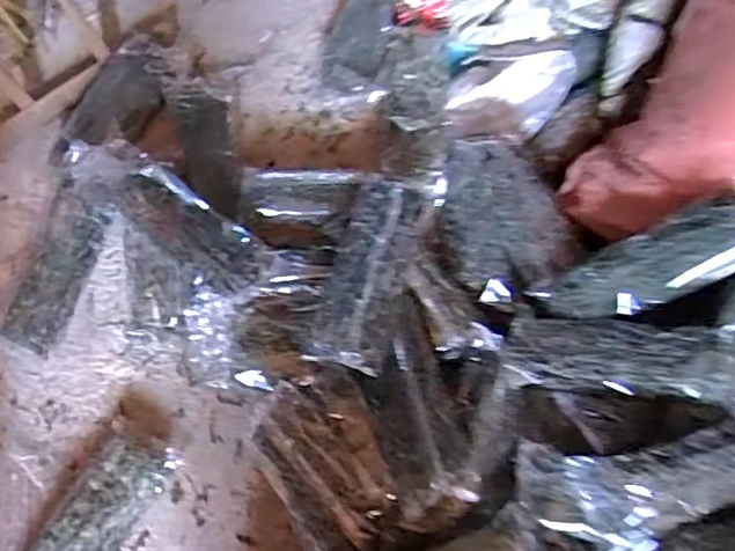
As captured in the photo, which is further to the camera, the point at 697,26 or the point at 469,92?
the point at 469,92

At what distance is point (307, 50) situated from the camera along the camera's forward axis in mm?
957

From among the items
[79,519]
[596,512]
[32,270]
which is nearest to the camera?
[596,512]

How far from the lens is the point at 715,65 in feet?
2.337

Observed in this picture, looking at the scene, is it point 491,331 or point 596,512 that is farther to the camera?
point 491,331

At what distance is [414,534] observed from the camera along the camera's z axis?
0.717m

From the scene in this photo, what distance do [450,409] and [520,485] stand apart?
108mm

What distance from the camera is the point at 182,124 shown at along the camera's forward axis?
36.12 inches

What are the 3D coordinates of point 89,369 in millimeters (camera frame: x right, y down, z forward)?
(-344, 117, 831)

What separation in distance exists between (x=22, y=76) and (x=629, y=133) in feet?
2.647

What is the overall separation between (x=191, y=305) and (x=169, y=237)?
88 mm

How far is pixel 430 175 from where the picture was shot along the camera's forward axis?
0.862 m

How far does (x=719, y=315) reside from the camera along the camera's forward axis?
670 mm

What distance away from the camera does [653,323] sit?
70.0cm

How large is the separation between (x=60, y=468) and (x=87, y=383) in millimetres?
102

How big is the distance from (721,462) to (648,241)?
227mm

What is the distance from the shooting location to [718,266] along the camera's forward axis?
2.208 feet

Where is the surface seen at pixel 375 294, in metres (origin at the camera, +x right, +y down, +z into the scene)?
(0.009, 0.021, 0.741)

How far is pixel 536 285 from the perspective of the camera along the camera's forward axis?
0.790 metres

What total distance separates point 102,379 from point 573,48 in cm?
73.1

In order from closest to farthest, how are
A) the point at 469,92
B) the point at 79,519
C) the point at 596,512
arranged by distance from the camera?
the point at 596,512 → the point at 79,519 → the point at 469,92

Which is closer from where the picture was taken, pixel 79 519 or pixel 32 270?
pixel 79 519

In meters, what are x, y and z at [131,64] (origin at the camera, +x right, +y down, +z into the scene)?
(-0.322, -0.288, 0.917)
